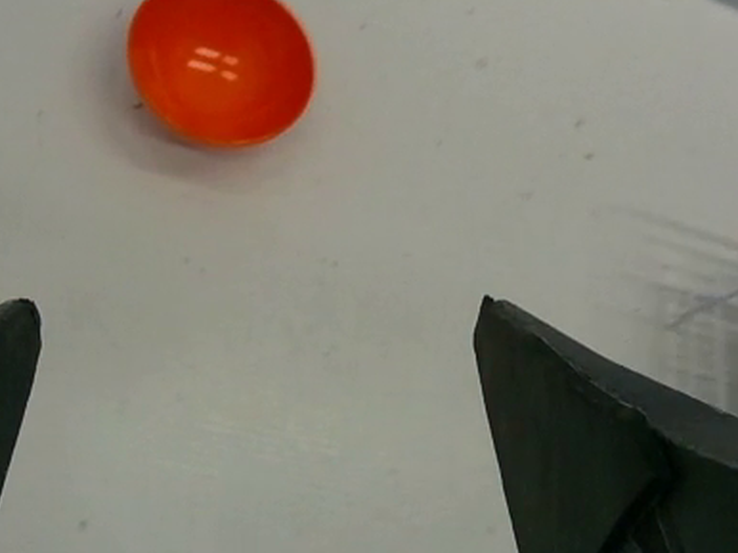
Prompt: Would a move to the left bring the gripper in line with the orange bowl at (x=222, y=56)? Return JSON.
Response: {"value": true}

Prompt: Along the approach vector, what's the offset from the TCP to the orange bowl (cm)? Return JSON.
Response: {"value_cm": 31.2}

